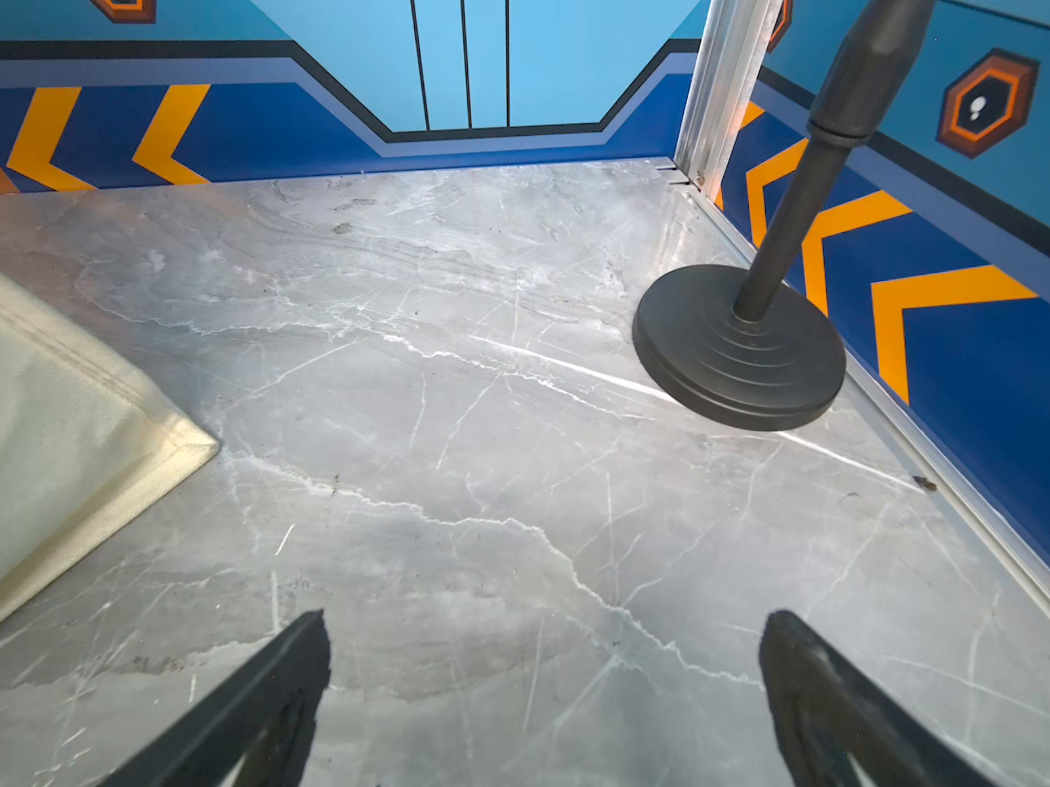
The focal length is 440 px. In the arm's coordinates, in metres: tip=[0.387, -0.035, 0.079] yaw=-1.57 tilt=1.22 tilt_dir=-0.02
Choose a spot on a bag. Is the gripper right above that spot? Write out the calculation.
Bag: at (32, 408)
Spot straight below the gripper: (538, 702)
Offset right in the image ≈ -0.160 m
Offset up in the image ≈ 0.059 m
Image right, in the arm's axes = (cos(yaw), sin(yaw)) = (cos(-1.57), sin(-1.57)) = (0.001, -1.000)
Image up, in the arm's axes = (-sin(yaw), cos(yaw)) = (1.000, 0.001)
Move = offset right × image right + offset up × image up = -0.160 × (0.001, -1.000) + 0.059 × (1.000, 0.001) = (0.059, 0.160) m
New position = tip + move = (0.387, -0.035) + (0.059, 0.160) = (0.446, 0.125) m
Distance to move = √(0.059² + 0.160²) = 0.171 m
Lined up (within 0.02 m)? 0.171 ≥ 0.02, so no
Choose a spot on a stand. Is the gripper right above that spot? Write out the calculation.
Stand: at (741, 348)
Spot straight below the gripper: (538, 702)
Offset right in the image ≈ 0.101 m
Offset up in the image ≈ 0.142 m
Image right, in the arm's axes = (cos(yaw), sin(yaw)) = (cos(-1.57), sin(-1.57)) = (0.001, -1.000)
Image up, in the arm's axes = (-sin(yaw), cos(yaw)) = (1.000, 0.001)
Move = offset right × image right + offset up × image up = 0.101 × (0.001, -1.000) + 0.142 × (1.000, 0.001) = (0.142, -0.101) m
New position = tip + move = (0.387, -0.035) + (0.142, -0.101) = (0.529, -0.136) m
Distance to move = √(0.142² + (-0.101)²) = 0.174 m
Lined up (within 0.02 m)? 0.174 ≥ 0.02, so no
